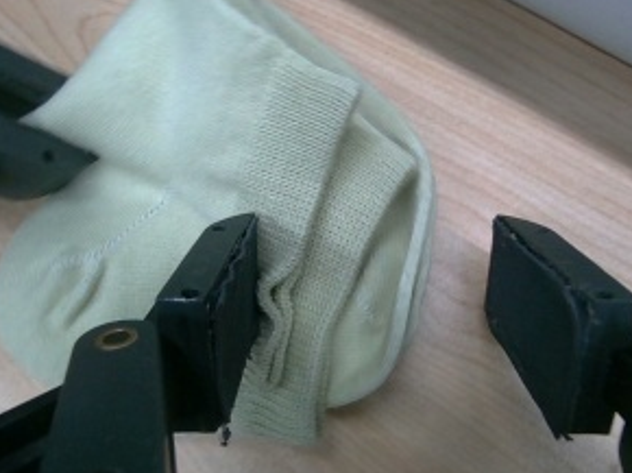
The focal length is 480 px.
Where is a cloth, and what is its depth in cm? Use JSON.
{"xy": [232, 123], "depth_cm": 9.2}
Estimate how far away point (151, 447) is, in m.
0.047
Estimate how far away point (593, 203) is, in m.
0.116
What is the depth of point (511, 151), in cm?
12.2
